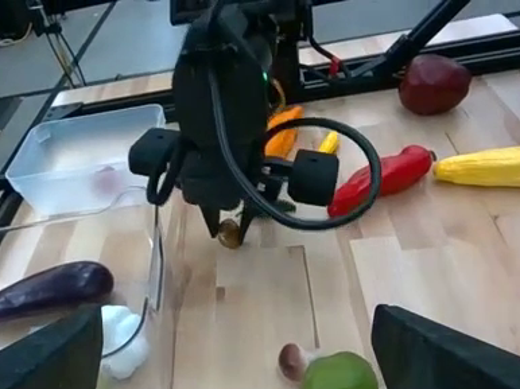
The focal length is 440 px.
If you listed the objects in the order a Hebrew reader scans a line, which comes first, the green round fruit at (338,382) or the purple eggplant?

the green round fruit

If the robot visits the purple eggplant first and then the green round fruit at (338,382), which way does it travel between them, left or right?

right

